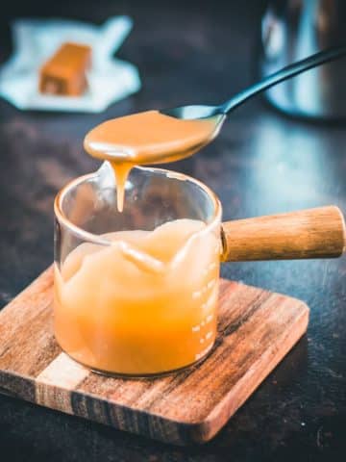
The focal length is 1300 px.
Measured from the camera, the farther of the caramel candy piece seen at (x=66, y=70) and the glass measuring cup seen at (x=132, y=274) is the caramel candy piece.
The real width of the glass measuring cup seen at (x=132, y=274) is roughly 6.5 centimetres.
